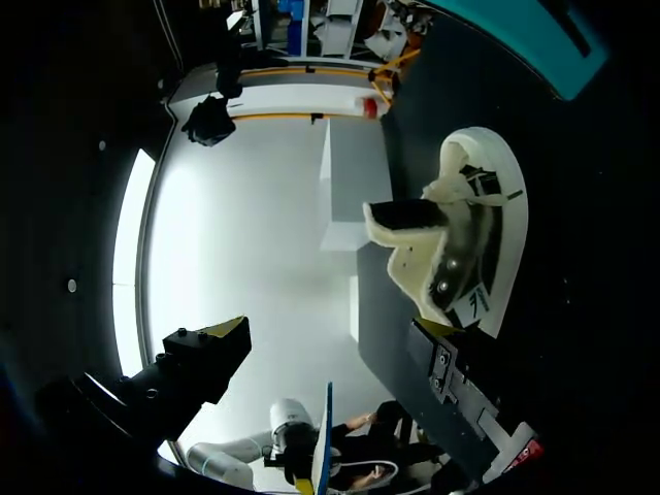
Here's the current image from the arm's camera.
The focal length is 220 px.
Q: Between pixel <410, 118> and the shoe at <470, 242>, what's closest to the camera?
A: Should be the shoe at <470, 242>.
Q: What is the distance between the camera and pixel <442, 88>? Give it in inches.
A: The camera is 9.1 inches from pixel <442, 88>.
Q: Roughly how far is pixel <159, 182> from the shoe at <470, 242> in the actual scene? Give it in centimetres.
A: It comes to 245.5 centimetres.
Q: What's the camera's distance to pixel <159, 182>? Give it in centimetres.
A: Roughly 162.6 centimetres.
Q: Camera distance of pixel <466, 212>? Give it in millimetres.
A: Its depth is about 146 millimetres.
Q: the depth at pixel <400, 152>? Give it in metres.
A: Its depth is about 0.414 metres.
